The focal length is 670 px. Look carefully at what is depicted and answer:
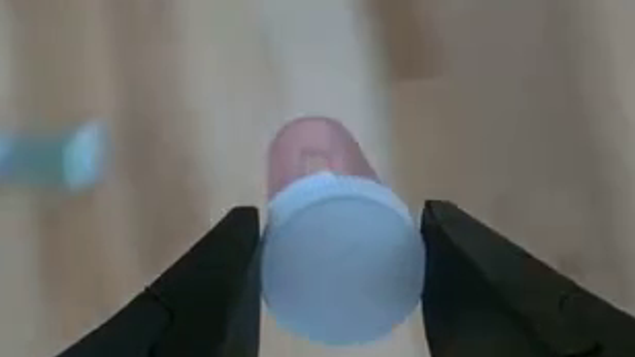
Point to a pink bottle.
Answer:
(316,151)

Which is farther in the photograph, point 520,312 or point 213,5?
point 213,5

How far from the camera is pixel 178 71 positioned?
31.9cm

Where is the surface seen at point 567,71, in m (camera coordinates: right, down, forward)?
(0.126, -0.055, 0.345)

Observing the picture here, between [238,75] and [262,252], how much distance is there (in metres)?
0.23

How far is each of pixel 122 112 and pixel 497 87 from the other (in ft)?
0.61

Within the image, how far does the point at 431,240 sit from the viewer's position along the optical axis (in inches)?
3.88

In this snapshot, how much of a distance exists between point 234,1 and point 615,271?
0.23m

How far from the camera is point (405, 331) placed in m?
0.33

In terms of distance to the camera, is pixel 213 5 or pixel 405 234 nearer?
pixel 405 234

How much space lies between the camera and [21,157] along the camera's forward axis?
30.8 centimetres

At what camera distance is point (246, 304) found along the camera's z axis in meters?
0.08

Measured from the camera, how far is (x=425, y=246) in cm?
10.0

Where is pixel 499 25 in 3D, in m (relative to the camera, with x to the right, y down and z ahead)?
(0.092, -0.078, 0.340)

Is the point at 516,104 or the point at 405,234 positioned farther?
the point at 516,104

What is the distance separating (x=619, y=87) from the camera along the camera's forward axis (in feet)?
1.15

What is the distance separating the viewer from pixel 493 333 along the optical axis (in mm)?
79

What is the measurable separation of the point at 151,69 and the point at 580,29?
218 millimetres
